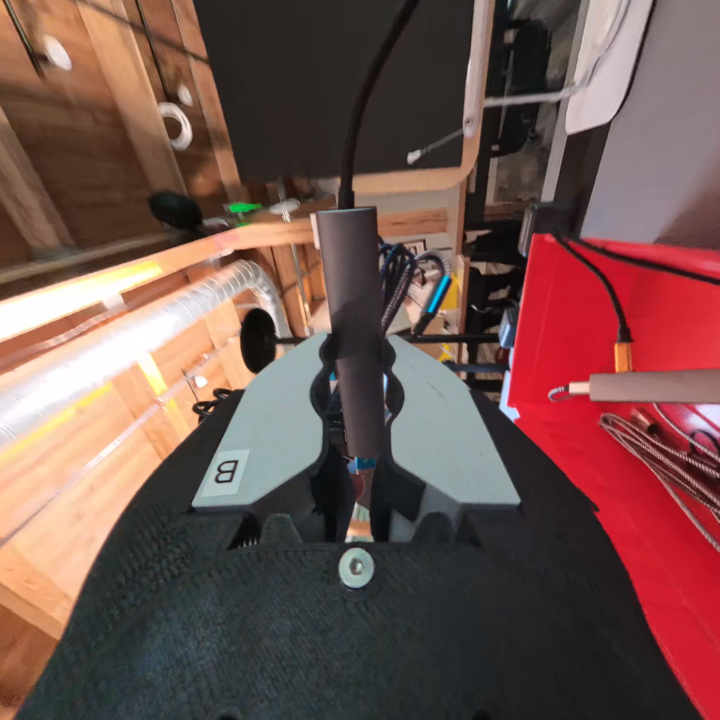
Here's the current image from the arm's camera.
Measured from the camera, the orange plug seen at (622, 356) is 9 in away.
The distance between the lens and the red bin seen at (584, 311) is 13 in.
Looking at pixel (528, 510) and the dark grey hub seen at (350, 272), what sits nearer the lens is pixel (528, 510).
The distance from the camera to pixel (190, 453) comes out to 3 in.
Measured in 3D, the distance from the dark grey hub seen at (350, 272) to the orange plug seen at (622, 356) is 9 in.
